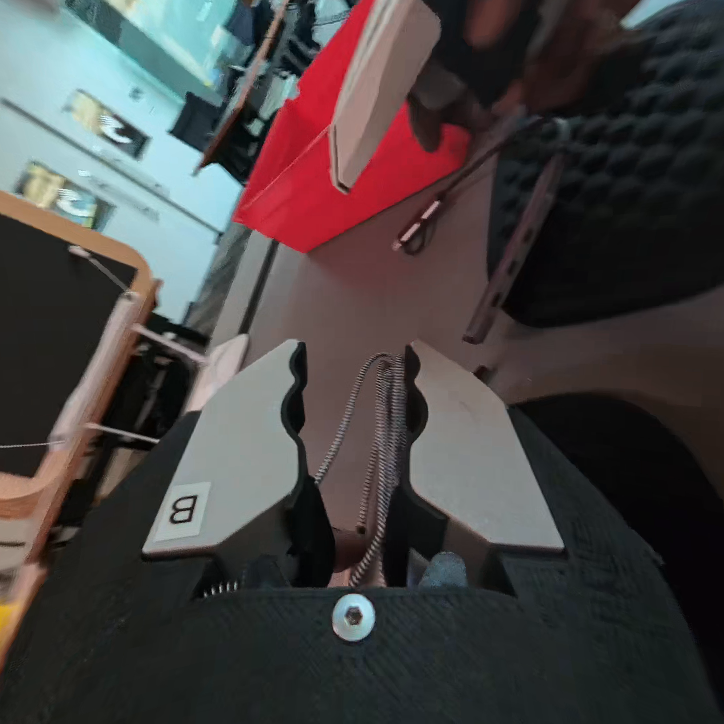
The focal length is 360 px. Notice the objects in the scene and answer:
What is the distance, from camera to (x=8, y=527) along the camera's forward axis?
7.538 feet

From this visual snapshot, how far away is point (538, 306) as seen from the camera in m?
0.193

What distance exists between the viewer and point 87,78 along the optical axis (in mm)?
4242

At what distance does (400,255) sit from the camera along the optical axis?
33.3 centimetres

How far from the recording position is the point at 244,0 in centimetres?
366.1

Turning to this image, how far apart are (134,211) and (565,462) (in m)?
5.490

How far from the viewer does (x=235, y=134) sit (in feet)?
8.059

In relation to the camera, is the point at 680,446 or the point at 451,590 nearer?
the point at 451,590

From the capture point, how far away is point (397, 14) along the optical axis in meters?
0.112

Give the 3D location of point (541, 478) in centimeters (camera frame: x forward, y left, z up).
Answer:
(7.4, -3.7, -2.4)

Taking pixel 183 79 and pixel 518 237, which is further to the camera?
pixel 183 79

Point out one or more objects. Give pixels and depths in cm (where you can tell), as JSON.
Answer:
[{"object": "hub", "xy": [512, 259], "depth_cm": 18.9}, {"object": "plug", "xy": [415, 226], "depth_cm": 31.7}, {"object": "braided usb-c cable", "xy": [381, 430]}]

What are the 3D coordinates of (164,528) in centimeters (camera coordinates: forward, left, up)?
(6.4, 3.6, -3.0)

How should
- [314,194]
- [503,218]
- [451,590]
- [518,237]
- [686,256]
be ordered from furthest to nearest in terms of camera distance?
[314,194] > [503,218] > [518,237] > [686,256] > [451,590]

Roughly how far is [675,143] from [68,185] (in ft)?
17.855

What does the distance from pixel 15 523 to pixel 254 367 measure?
3385mm

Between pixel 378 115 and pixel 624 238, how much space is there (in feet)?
0.418

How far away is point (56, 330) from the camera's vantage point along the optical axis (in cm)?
43.7
